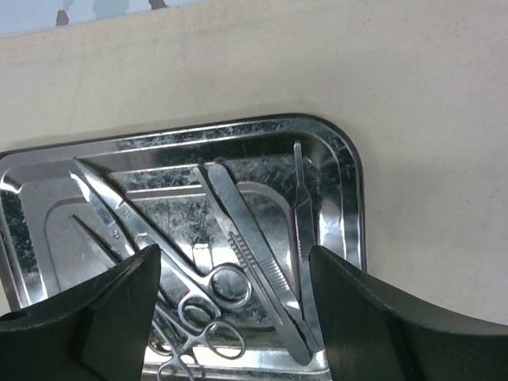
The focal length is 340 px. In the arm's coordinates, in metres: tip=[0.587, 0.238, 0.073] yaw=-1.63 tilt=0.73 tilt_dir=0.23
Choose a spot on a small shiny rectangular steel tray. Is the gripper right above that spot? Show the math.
Small shiny rectangular steel tray: at (29, 196)
Spot straight below the gripper: (255, 230)
Error right in the image ≈ -0.155 m
Error up in the image ≈ 0.014 m
Image right, in the arm's axes = (cos(yaw), sin(yaw)) = (cos(-1.63), sin(-1.63)) = (-0.059, -0.998)
Image up, in the arm's axes = (-sin(yaw), cos(yaw)) = (0.998, -0.059)
Move = error right · image right + error up · image up = -0.155 · (-0.059, -0.998) + 0.014 · (0.998, -0.059) = (0.023, 0.154) m
New position = tip + move = (0.587, 0.238) + (0.023, 0.154) = (0.610, 0.392) m
Length of the move = √(0.023² + 0.154²) = 0.156 m
Lined up (within 0.02 m)? 0.156 ≥ 0.02, so no
